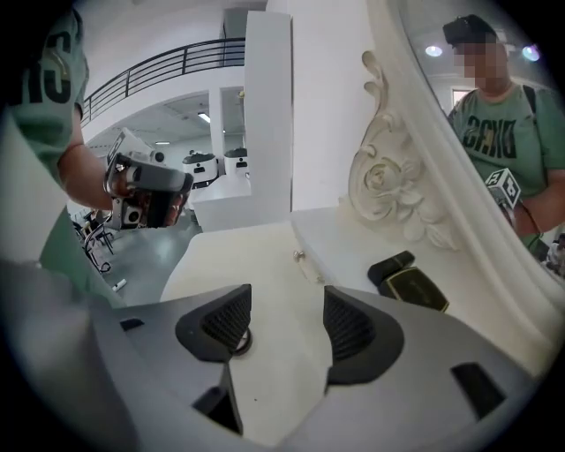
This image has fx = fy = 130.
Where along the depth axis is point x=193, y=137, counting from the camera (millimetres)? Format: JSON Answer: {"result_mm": 3414}
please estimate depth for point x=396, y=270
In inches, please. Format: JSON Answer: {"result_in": 4.7}
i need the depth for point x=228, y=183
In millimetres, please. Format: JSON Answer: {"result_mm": 1121}
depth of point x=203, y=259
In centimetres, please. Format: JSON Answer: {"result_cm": 29.7}
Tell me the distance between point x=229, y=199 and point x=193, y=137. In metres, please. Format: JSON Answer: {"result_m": 4.585}
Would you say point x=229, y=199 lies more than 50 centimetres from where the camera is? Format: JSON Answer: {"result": true}
